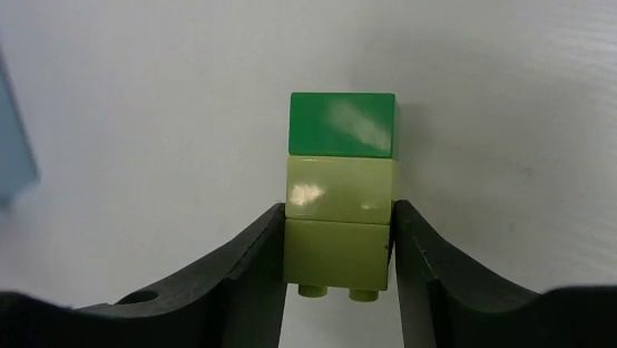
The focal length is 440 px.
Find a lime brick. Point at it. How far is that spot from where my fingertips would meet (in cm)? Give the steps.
Where the fingertips would meet: at (343, 212), depth ≈ 14.9 cm
Lime brick: at (338, 190), depth ≈ 13.1 cm
Forward = object depth - fingertip depth = 13.1 - 14.9 = -1.8 cm
Right of the fingertips ≈ -0.1 cm
Down from the fingertips ≈ -0.9 cm
Straight-line distance = √(forward² + right² + down²) = √((-1.8)² + (-0.1)² + (-0.9)²) = 2.0 cm
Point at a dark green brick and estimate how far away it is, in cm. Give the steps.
Pixel: (348, 124)
Edge pixels: (290, 125), (395, 125)
Size in the image = 395 - 290 = 105 px
Real size ≈ 3.2 cm
Distance = focal length × real size / size in the image = 440 × 3.2 / 105 = 13.4 cm
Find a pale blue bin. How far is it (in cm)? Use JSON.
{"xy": [18, 173], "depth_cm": 28.9}
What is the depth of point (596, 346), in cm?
3.1
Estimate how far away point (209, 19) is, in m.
0.221
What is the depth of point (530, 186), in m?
0.160
